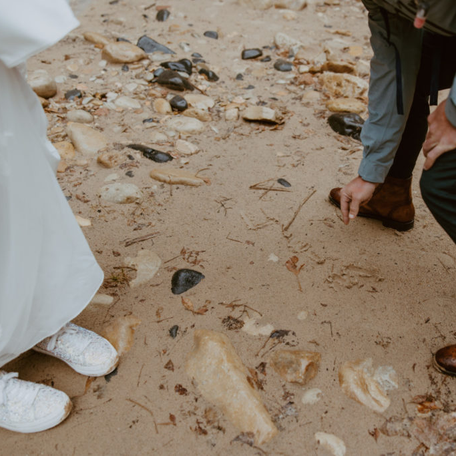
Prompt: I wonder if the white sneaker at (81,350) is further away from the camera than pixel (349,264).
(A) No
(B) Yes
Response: (A) No

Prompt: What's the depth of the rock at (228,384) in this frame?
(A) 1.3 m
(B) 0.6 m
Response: (A) 1.3 m

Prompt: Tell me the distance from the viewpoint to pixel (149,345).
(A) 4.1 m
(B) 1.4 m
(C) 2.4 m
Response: (B) 1.4 m

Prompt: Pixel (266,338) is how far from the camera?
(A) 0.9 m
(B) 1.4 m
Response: (B) 1.4 m

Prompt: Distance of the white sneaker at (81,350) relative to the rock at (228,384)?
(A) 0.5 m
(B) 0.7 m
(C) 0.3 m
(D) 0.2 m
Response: (C) 0.3 m

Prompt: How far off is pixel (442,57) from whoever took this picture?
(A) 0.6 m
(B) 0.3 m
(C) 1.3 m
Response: (C) 1.3 m

